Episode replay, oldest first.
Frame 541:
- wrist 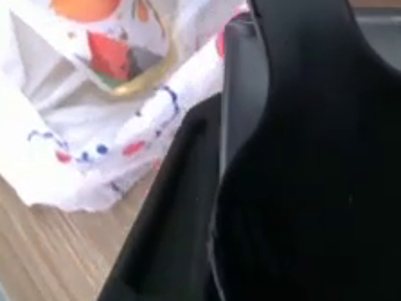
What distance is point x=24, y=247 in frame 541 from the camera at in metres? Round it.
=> 0.39
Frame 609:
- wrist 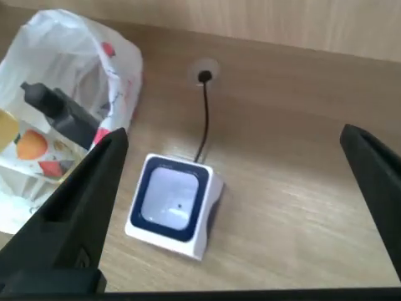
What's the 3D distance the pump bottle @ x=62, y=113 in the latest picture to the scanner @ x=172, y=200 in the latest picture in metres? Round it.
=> 0.20
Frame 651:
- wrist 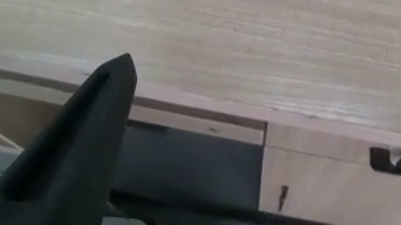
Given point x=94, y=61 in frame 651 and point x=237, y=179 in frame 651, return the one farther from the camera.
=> point x=237, y=179 in frame 651
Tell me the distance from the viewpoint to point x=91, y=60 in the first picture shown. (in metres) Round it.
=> 0.38
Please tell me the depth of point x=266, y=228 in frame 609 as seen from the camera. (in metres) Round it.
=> 0.35
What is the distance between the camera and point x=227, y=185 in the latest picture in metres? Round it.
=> 1.02
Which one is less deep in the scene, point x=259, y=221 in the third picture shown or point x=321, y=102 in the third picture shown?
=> point x=321, y=102 in the third picture shown
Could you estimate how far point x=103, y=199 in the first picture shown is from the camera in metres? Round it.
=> 0.37
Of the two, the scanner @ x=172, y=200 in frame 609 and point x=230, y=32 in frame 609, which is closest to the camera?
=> scanner @ x=172, y=200 in frame 609
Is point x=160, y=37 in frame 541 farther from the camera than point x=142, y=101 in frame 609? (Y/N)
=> N.
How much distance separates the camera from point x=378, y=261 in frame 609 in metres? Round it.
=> 0.31
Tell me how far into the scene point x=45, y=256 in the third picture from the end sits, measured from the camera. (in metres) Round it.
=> 0.38
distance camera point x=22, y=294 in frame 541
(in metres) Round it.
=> 0.38
